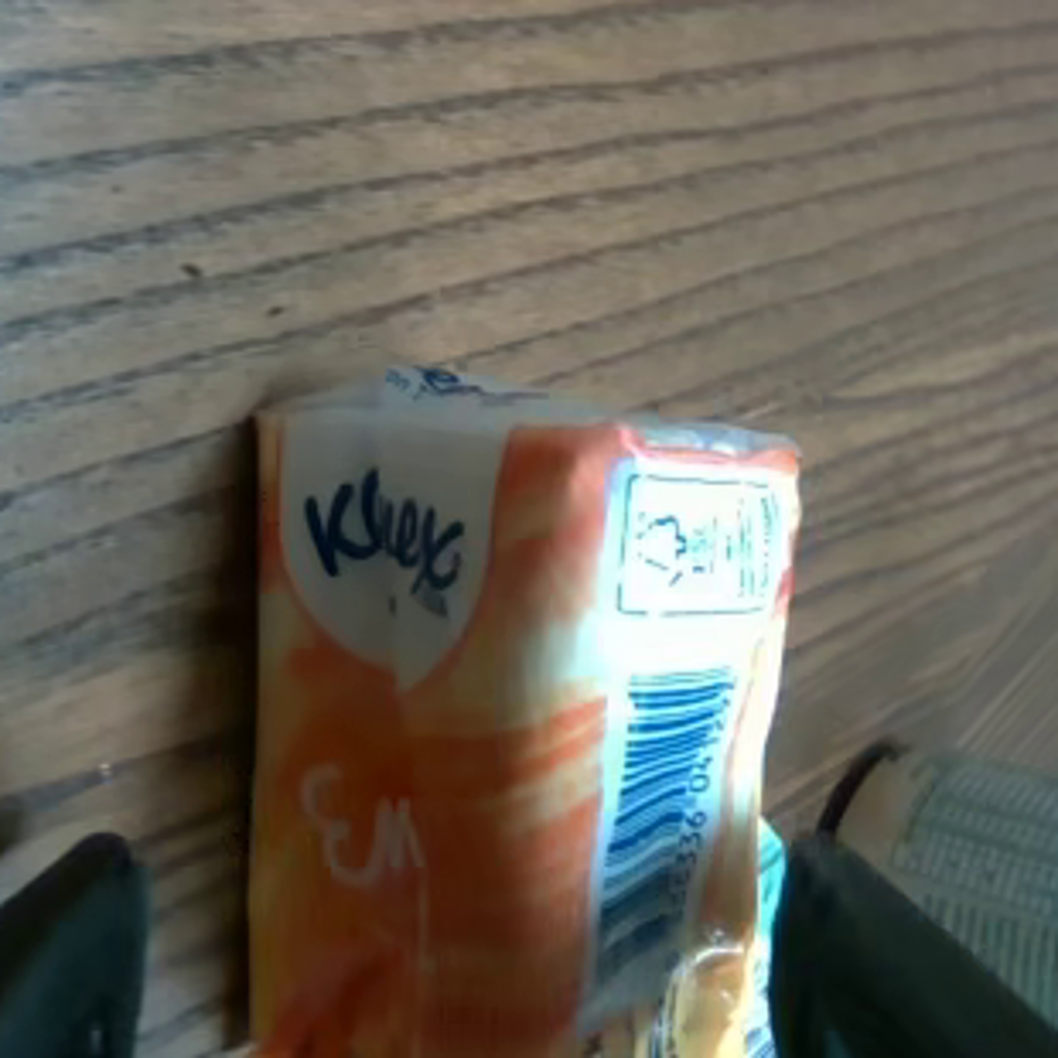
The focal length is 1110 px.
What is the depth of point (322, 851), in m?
0.102
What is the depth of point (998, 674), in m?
0.276
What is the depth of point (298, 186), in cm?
11.9
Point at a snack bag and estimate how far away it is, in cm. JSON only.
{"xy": [527, 544], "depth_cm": 8.2}
